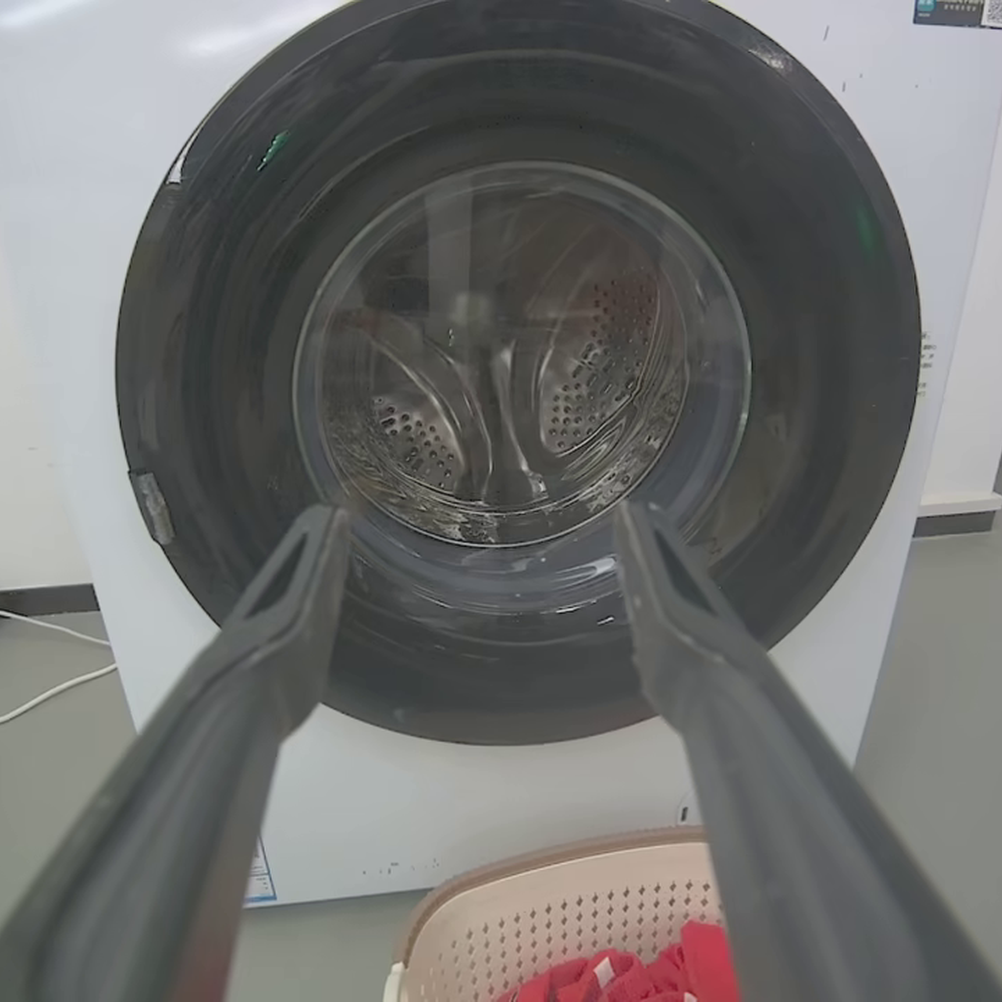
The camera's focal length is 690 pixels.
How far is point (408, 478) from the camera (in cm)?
52.2
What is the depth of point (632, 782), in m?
0.60
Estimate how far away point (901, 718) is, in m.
0.85
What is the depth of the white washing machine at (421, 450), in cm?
47.6
